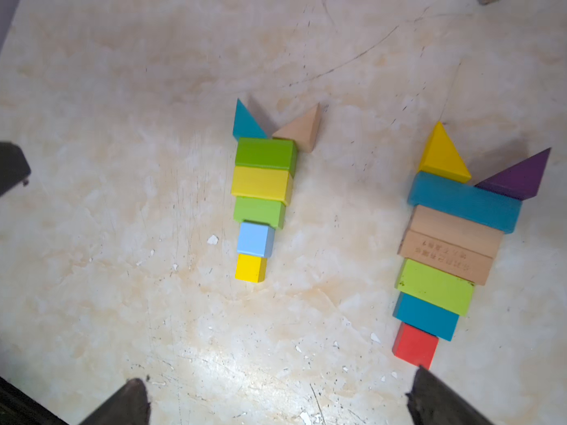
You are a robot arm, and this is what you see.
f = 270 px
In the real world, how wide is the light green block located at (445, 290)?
29 mm

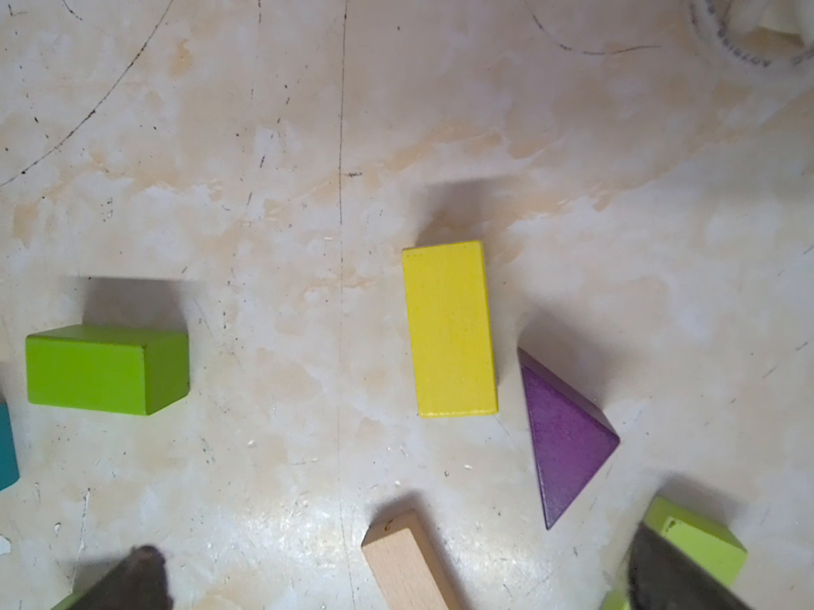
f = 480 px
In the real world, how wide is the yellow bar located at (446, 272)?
29 mm

